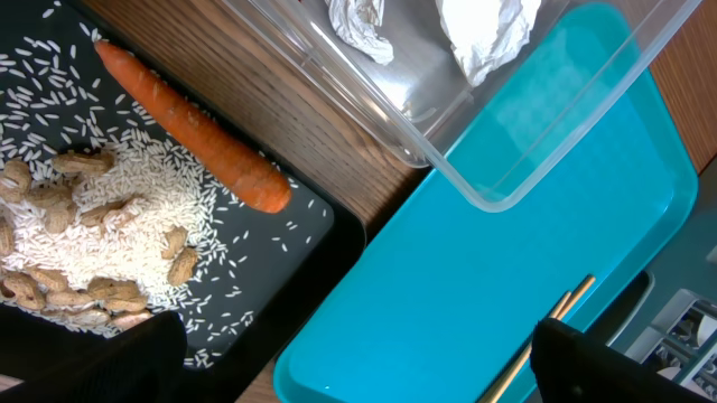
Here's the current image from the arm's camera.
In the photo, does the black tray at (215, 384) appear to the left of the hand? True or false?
true

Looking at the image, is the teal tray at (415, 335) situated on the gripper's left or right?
For alignment with the teal tray at (415, 335), the direction of travel is right.

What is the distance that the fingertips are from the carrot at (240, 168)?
The distance from the fingertips to the carrot at (240, 168) is 5.7in.

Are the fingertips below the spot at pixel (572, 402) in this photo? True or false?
False.

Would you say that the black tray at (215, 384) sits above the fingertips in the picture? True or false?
False.

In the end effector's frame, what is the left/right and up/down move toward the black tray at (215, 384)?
Aligning the claw with the black tray at (215, 384) in the tool frame takes 4.2in to the left and 6.7in down.

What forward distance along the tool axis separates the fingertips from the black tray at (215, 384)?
The forward offset of the black tray at (215, 384) from the gripper's fingertips along the tool axis is 4.4in.

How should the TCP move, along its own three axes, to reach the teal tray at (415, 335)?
In the gripper's own frame, the offset from the fingertips to the teal tray at (415, 335) is 2.1in to the right, 7.5in down and 7.1in forward.

